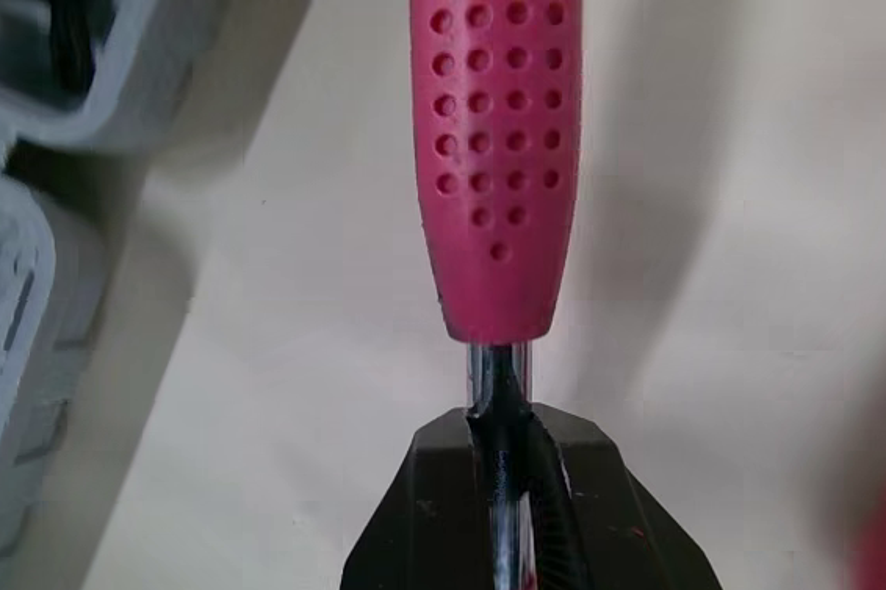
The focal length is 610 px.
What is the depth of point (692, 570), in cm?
6.4
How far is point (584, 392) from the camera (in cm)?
11.2
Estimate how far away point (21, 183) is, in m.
0.111
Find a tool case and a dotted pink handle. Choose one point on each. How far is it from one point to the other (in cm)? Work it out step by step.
Tool case: pixel (100, 89), depth: about 10.3 cm
Dotted pink handle: pixel (497, 66), depth: about 7.0 cm
Gap in the image plane: about 6.6 cm
Depth gap = 10.3 - 7.0 = 3.3 cm
Distance = sqrt(gap in the image plane^2 + depth gap^2) = sqrt(6.6^2 + 3.3^2) = 7.4 cm
